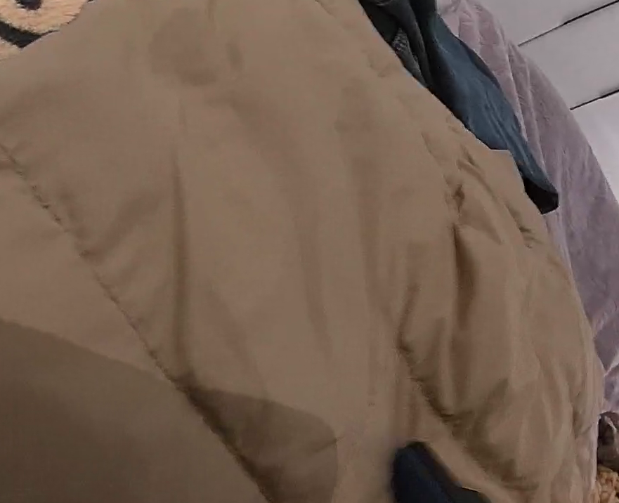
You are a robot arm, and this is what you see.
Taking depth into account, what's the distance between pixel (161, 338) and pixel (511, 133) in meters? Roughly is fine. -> Roughly 0.53m
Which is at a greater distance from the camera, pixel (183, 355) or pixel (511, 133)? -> Pixel (511, 133)
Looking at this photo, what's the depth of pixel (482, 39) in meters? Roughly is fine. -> Roughly 0.67m
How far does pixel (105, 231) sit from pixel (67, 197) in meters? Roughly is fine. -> Roughly 0.01m
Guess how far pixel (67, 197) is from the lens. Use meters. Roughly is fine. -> Roughly 0.06m
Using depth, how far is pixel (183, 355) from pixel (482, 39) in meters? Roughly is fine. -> Roughly 0.80m
